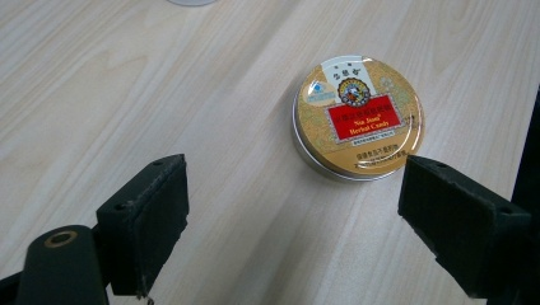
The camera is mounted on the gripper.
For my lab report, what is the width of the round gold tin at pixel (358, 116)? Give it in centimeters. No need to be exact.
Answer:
7 cm or so.
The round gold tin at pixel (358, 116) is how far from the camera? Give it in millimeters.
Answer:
Roughly 145 mm from the viewpoint.
